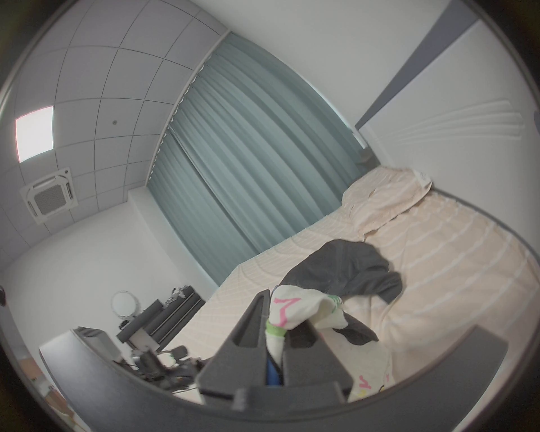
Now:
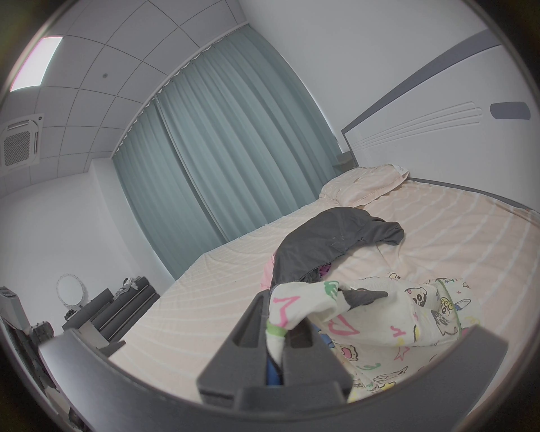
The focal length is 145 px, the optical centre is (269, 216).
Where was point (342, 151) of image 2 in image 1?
[363, 146]
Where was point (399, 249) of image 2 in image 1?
[388, 311]
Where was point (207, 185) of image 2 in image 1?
[232, 201]
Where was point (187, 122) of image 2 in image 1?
[203, 145]
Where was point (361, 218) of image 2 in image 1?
[361, 259]
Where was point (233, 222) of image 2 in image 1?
[263, 234]
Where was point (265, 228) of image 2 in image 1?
[288, 242]
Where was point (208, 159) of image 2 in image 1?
[229, 177]
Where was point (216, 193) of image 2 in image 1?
[243, 208]
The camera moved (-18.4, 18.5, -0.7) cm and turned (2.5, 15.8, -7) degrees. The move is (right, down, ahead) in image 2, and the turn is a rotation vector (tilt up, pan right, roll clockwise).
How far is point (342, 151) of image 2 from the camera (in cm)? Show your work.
In image 1: (363, 146)
Lens distortion: too large to triangulate
Depth by eye ≈ 138.0 cm
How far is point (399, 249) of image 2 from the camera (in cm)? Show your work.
In image 1: (388, 311)
Lens distortion: too large to triangulate
Depth by eye ≈ 32.6 cm
